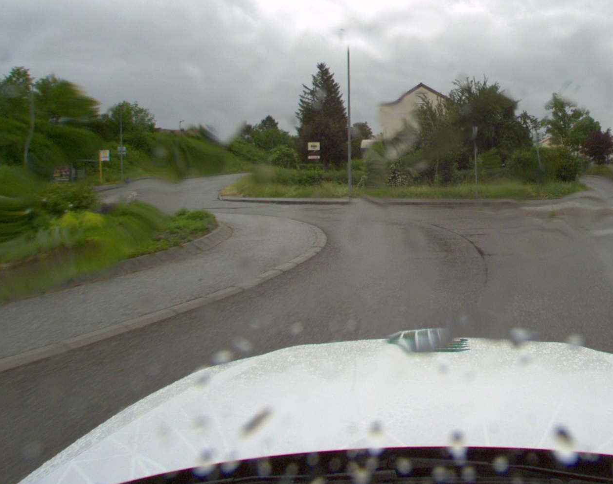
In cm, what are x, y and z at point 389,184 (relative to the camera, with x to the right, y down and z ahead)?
(462, -303, 2569)

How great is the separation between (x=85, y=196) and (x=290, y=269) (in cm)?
834

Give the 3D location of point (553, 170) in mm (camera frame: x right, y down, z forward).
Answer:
(14808, -3952, 25914)

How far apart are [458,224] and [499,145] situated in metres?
22.9

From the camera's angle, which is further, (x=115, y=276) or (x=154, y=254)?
(x=154, y=254)

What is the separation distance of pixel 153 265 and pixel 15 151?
43014 millimetres

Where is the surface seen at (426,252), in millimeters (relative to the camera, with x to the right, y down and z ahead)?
(1986, 189, 7695)

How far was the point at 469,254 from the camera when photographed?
7.47m

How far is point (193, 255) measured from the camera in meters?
8.19

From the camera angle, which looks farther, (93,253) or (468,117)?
(468,117)

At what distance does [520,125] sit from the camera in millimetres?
31200

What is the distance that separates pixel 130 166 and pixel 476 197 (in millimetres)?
53314

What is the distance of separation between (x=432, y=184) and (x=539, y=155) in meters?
7.85

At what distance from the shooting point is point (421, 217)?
1326 centimetres

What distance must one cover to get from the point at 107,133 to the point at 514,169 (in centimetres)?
6633

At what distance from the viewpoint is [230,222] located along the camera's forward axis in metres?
12.9

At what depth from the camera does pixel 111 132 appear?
78715 mm

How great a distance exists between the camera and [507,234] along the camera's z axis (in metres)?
9.32

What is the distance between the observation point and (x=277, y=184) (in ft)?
104

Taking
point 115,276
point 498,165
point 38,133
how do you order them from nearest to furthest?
point 115,276, point 498,165, point 38,133

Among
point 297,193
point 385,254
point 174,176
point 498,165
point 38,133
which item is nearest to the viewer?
point 385,254

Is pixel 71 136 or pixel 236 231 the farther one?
pixel 71 136

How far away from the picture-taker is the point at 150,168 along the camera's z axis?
230 feet
